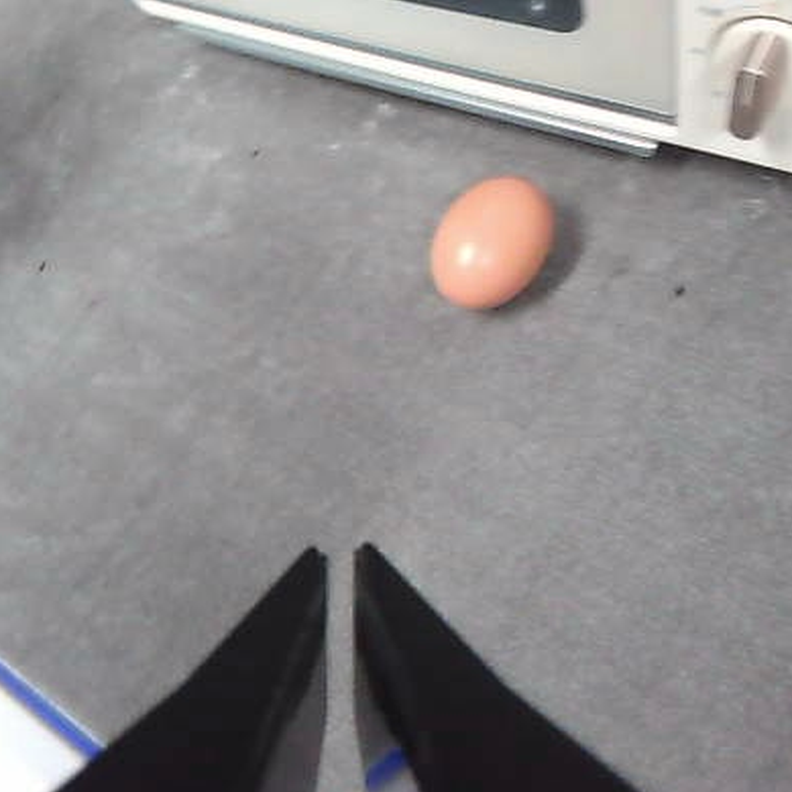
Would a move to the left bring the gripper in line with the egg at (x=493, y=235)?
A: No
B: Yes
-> A
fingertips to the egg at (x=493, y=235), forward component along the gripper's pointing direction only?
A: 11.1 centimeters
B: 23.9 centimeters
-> B
